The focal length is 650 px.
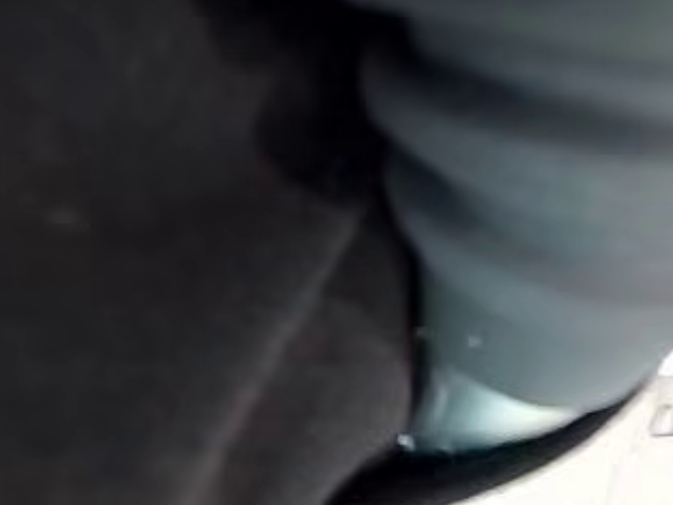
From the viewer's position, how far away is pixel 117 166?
0.08 meters

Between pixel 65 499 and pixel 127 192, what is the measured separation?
47 millimetres

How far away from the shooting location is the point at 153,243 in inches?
3.25

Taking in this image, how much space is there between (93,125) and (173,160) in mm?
11

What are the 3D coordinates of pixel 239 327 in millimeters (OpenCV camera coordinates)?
(-13, 10, 86)

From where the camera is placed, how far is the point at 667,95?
9.5 cm

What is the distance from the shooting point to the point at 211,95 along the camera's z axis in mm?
86

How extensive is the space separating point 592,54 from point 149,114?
2.34 inches

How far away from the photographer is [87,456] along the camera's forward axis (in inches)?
3.10

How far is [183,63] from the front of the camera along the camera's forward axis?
8.4 centimetres

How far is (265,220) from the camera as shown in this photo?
0.09 meters

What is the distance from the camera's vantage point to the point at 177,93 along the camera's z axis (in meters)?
0.08

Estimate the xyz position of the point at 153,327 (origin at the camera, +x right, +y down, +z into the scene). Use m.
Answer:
(-0.023, 0.010, 0.080)

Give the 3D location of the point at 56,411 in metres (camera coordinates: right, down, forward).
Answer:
(-0.036, 0.021, 0.080)

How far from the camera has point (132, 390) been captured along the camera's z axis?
0.08 metres
